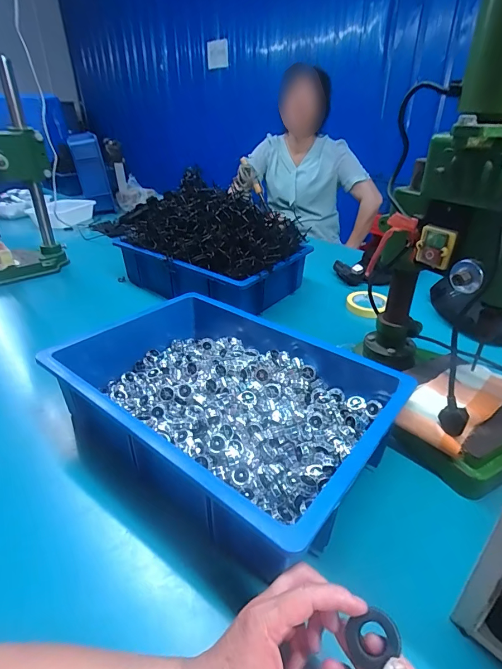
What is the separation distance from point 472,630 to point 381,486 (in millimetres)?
173

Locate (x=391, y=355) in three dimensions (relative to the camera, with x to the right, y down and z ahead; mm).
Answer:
(241, 37, 642)

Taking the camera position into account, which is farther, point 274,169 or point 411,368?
point 274,169

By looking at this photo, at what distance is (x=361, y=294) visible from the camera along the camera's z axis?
3.150 feet

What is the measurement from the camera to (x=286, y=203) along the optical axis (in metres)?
1.682

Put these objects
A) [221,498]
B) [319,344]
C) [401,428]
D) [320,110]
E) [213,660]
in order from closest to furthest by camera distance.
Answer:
[213,660] → [221,498] → [401,428] → [319,344] → [320,110]

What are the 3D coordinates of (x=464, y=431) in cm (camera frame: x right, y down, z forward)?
(28.5, 13.0, 50.0)

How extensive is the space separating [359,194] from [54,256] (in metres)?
1.253

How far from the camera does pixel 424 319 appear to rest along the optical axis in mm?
994

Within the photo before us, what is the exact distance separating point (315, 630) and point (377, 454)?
258 mm

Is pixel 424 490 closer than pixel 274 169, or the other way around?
pixel 424 490

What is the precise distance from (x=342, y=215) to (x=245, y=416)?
57.00 inches

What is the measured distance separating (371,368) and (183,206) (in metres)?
0.658

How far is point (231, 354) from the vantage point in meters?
0.634

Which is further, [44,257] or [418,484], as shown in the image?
[44,257]

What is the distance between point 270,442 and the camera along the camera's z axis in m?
0.481

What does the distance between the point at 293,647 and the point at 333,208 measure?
5.486 ft

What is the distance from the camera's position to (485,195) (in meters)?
0.430

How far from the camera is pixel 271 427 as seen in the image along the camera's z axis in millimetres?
494

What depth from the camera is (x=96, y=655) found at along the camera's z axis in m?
0.293

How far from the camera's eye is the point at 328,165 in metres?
1.626

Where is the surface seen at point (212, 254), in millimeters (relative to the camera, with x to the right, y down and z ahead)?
(-85, -178, 836)

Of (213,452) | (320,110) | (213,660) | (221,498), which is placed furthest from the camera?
(320,110)
